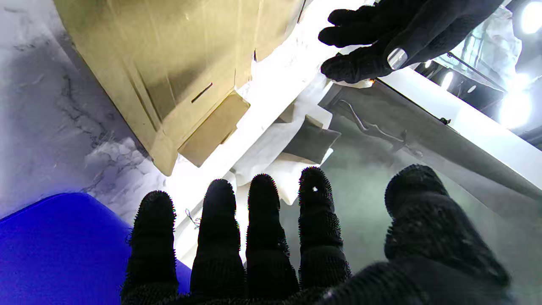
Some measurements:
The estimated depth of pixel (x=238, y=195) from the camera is 0.741 m.
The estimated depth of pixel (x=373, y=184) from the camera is 0.862 m.
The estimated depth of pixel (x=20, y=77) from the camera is 0.093 m.
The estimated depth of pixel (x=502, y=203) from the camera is 0.944 m.
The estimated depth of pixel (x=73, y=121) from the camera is 0.126 m.
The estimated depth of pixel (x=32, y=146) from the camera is 0.115 m.
